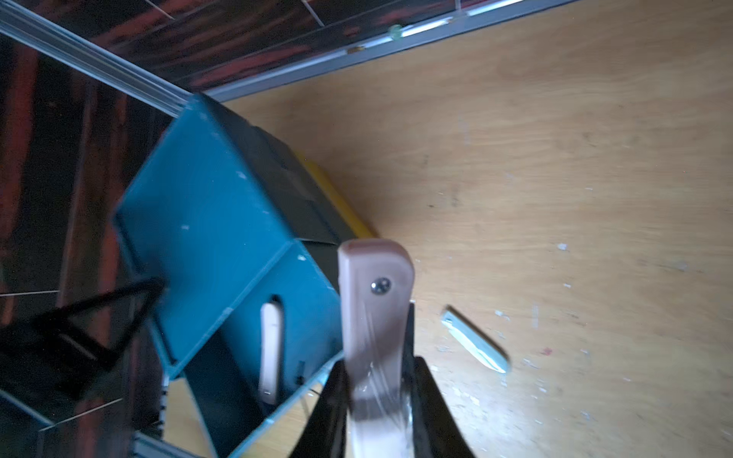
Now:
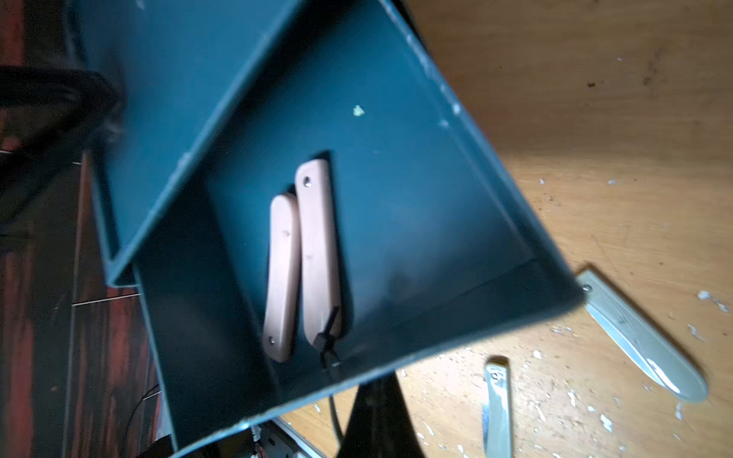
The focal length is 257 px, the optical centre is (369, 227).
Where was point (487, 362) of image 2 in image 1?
hidden
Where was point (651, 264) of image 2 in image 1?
[475, 300]
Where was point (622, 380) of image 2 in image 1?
[477, 371]
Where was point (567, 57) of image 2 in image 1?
[416, 191]
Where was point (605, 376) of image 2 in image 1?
[469, 371]
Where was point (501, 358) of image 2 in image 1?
hidden
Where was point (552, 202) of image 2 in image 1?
[424, 272]
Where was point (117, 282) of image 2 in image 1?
[175, 377]
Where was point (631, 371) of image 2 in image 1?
[479, 365]
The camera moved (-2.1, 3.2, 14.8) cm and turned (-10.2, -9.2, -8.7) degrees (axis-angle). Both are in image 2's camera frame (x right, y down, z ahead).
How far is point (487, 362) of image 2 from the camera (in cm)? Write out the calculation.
In image 1: hidden, so can't triangulate
Estimated depth ≈ 24.7 cm
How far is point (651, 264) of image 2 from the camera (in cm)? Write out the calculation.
In image 1: (475, 300)
Lens distortion: small
Corrected for the turn = (475, 300) rotated by (10.2, 9.2, 8.7) degrees = (512, 275)
Shift in x = 512 - 651 = -139 px
Pixels from centre = 512 - 369 = 143 px
Depth = (focal length * move right - pixels from centre * move ahead) / shift = (257 * (-2.1) - 143 * 14.8) / (-139) = (-539.7 - 2116.4) / (-139) = -2656.1 / (-139) = 19.1 cm
